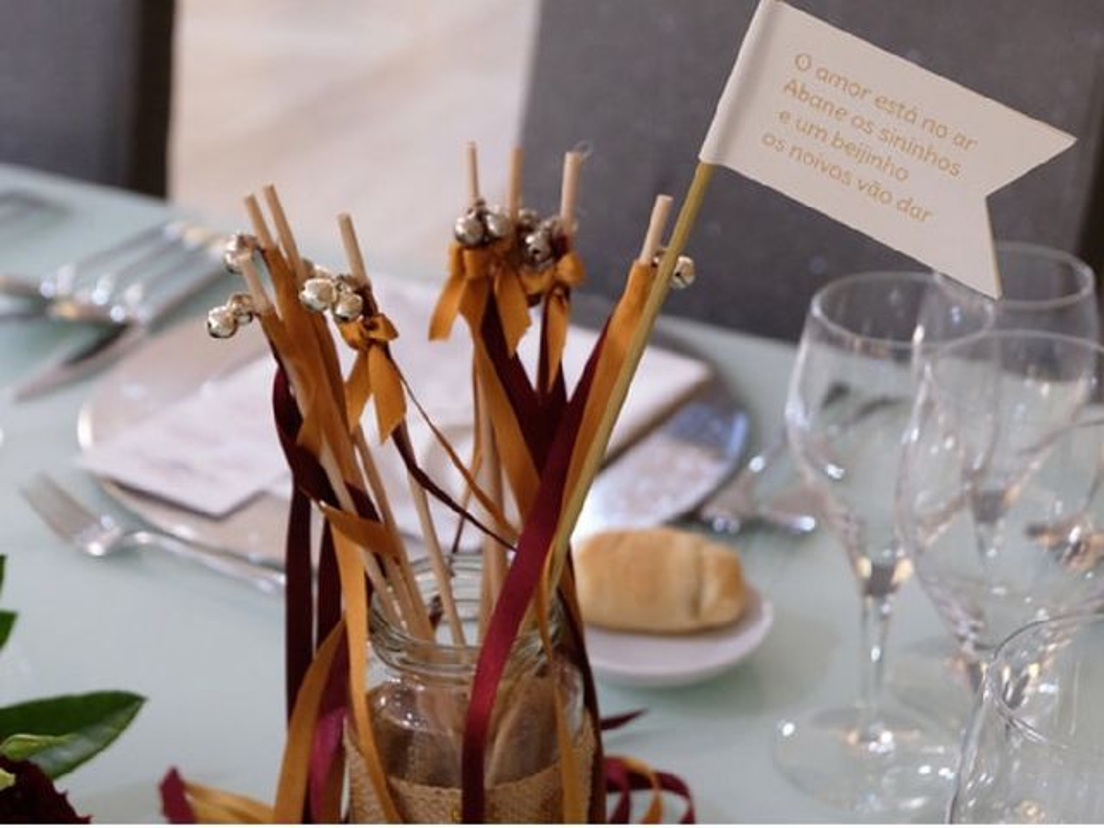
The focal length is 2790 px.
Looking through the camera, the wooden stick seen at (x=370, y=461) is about 0.940 m away.
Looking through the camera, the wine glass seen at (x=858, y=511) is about 1.146 m away.
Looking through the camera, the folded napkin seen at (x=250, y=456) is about 1.307 m away.
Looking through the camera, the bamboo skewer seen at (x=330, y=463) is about 0.938 m away.
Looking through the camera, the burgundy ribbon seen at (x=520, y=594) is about 0.919 m away.
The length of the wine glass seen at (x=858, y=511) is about 0.223 m.
